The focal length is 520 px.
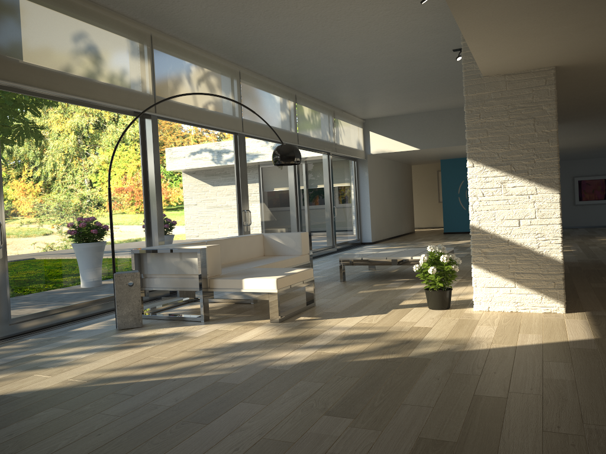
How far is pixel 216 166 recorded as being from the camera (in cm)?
705

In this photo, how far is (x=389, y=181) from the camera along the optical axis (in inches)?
570

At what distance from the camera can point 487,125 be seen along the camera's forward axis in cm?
434

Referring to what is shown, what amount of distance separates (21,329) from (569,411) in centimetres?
410

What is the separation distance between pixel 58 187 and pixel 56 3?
5.39 feet

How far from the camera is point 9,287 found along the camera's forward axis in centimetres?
435

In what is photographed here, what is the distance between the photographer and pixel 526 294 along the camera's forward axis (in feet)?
14.0

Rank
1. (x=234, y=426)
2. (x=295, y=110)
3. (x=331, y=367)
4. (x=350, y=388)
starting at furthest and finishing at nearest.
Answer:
1. (x=295, y=110)
2. (x=331, y=367)
3. (x=350, y=388)
4. (x=234, y=426)

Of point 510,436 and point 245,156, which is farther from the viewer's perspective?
point 245,156

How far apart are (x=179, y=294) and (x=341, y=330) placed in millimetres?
1617

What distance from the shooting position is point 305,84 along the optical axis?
8855 mm

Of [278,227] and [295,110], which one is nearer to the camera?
[278,227]

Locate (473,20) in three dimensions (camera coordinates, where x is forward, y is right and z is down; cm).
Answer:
(298, 97, -114)

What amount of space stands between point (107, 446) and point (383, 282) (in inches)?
179

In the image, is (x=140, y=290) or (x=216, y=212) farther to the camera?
(x=216, y=212)

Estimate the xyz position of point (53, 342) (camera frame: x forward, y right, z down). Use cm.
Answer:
(408, -194, 95)

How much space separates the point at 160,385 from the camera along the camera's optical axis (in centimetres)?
290

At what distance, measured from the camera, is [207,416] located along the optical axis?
7.93ft

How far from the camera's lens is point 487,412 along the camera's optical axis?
7.54 feet

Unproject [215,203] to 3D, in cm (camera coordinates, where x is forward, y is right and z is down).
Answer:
(698, -117, -22)

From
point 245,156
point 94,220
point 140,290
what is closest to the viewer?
point 140,290

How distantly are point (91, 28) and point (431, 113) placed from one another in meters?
8.65

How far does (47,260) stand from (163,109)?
218 centimetres
